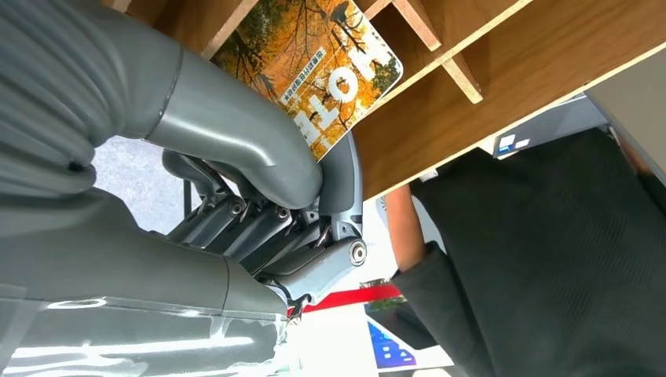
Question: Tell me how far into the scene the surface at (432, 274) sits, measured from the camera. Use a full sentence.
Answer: The z-distance from the camera to the surface at (432, 274) is 56.4 cm.

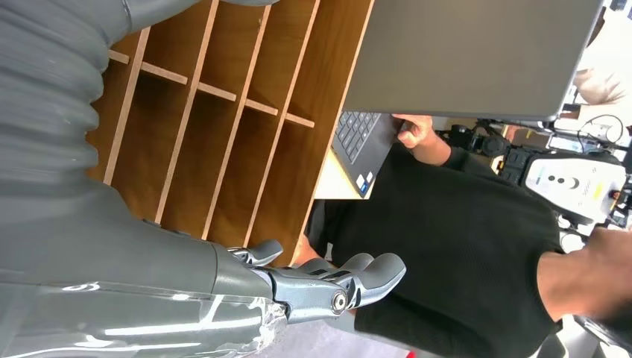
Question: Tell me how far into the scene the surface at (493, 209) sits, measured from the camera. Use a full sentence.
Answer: The z-distance from the camera to the surface at (493, 209) is 63.9 cm.

